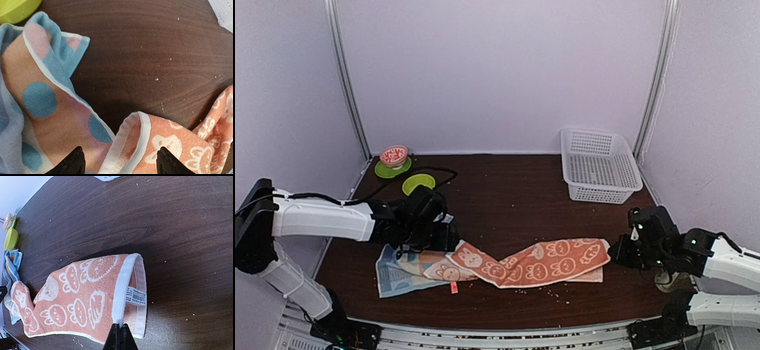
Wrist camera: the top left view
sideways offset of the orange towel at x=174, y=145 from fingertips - right 74 mm
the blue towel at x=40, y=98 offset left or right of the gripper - left 94 mm
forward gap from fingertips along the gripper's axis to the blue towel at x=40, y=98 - 44 mm
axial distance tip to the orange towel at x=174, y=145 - 39 mm
